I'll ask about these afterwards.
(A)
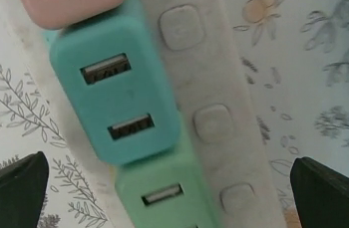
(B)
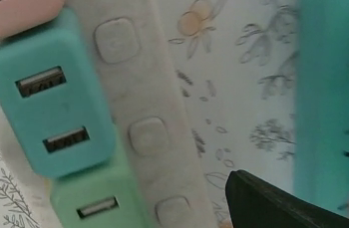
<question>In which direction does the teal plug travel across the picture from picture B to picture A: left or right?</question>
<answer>right</answer>
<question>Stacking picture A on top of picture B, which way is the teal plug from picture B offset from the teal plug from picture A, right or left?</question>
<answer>left</answer>
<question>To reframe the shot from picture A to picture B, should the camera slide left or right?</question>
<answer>right</answer>
